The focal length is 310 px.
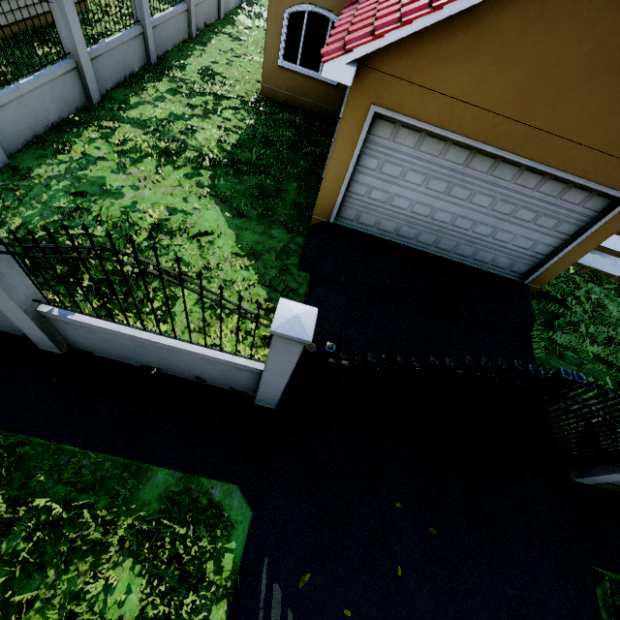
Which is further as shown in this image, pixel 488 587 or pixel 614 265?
pixel 614 265

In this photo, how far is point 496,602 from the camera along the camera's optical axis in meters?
4.35

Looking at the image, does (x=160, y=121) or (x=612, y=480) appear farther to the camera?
(x=160, y=121)

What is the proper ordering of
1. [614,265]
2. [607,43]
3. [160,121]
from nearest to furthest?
[607,43]
[160,121]
[614,265]

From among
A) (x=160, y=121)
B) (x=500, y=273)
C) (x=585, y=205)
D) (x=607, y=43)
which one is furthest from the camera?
(x=160, y=121)

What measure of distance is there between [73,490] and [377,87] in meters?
7.34

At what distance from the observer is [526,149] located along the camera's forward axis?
541 centimetres

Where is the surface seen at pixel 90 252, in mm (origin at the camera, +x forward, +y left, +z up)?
(5848, 4139, 1087)

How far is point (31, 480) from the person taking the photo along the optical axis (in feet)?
12.8

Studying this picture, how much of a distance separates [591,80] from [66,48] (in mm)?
10790

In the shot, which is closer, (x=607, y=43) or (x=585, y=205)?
(x=607, y=43)

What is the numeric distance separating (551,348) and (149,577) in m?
8.70

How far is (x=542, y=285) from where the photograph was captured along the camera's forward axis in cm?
772

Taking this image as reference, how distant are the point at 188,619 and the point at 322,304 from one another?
4.94 metres

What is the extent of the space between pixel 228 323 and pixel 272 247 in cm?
218

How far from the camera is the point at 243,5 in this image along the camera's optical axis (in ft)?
53.3

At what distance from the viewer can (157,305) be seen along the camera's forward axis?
558 cm

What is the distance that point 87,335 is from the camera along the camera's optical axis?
4.39 metres

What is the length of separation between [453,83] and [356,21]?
6.47 feet

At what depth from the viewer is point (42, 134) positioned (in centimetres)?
719

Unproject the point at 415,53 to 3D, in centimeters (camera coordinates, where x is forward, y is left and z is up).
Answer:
(466, -158, 385)

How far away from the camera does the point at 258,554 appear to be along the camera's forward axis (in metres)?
4.04

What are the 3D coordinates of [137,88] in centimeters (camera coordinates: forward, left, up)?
(929, 518, 663)
